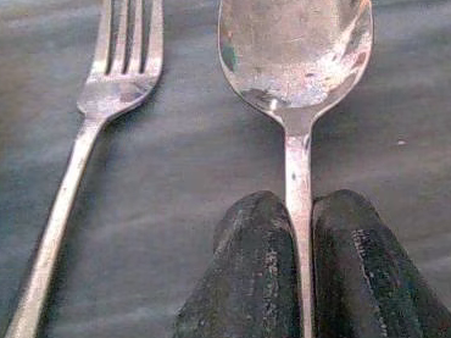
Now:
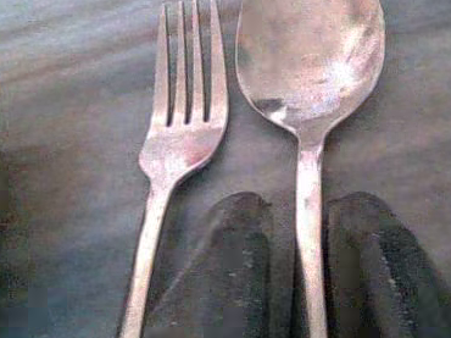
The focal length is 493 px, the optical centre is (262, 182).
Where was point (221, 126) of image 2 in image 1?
[154, 77]
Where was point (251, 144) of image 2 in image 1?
[180, 94]
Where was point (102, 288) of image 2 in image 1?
[31, 203]
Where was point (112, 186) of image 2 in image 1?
[49, 121]
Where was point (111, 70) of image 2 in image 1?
[58, 24]
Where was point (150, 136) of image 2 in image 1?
[89, 82]
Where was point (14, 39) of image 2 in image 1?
out of view
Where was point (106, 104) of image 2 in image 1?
[50, 53]
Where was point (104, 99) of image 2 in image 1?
[48, 49]
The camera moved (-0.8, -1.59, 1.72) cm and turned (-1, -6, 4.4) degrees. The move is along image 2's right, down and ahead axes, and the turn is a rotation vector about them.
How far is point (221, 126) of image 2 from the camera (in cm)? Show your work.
Same point in image 1: (154, 77)
Lens distortion: small
Corrected for the turn = (154, 77) rotated by (1, 6, -4.4) degrees = (199, 76)
Parallax in y = 76 − 126 = -50 px
Pixels from centre = 76 − 182 = -106 px
Depth = (focal length × move down − pixels from centre × move ahead) / parallax = (493 × (-1.59) − (-106) × 1.72) / (-50) = (-783.87 − (-182.32)) / (-50) = -601.55 / (-50) = 12.0 cm
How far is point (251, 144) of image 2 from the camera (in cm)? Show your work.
Same point in image 1: (180, 94)
Lens distortion: small
Corrected for the turn = (180, 94) rotated by (1, 6, -4.4) degrees = (225, 91)
Parallax in y = 91 − 144 = -53 px
Pixels from centre = 91 − 182 = -91 px
Depth = (focal length × move down − pixels from centre × move ahead) / parallax = (493 × (-1.59) − (-91) × 1.72) / (-53) = (-783.87 − (-156.52)) / (-53) = -627.35 / (-53) = 11.8 cm
